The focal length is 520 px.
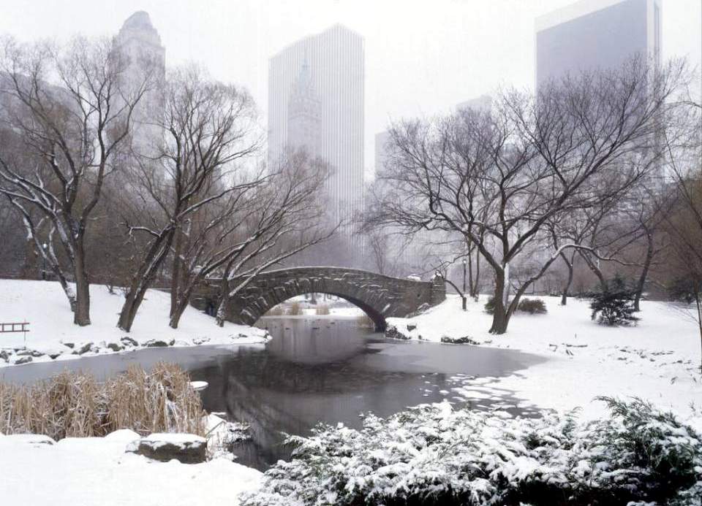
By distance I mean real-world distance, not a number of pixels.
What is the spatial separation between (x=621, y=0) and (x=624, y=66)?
12724mm

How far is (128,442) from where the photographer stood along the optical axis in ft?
18.0

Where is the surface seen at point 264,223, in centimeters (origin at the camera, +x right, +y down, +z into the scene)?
(-356, -123, 2150)

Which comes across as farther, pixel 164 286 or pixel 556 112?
pixel 164 286

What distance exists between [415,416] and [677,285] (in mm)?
16039

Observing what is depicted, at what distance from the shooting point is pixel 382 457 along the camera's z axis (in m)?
3.43

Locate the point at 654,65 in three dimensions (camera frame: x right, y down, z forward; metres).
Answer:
(9.46, -5.85, 16.28)

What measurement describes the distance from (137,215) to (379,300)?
36.4 feet

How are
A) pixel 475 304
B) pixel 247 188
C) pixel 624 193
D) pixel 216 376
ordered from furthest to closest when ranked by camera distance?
pixel 475 304 > pixel 247 188 > pixel 624 193 > pixel 216 376

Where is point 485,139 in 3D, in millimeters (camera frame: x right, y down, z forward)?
(4494, -3820, 17516)

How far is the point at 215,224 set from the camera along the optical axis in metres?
19.9

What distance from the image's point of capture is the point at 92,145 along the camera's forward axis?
17578mm

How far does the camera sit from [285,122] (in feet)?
124

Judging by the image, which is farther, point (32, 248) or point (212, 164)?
point (32, 248)

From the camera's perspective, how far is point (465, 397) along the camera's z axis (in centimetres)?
923

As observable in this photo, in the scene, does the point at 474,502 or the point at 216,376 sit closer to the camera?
the point at 474,502

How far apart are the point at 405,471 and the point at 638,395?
7080mm

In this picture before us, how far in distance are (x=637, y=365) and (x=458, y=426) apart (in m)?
10.5

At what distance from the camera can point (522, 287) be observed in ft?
57.7

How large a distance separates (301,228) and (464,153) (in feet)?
31.1

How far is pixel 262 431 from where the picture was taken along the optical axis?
7.20 meters

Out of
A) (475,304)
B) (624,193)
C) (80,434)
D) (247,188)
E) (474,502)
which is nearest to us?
(474,502)

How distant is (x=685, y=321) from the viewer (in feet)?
56.2
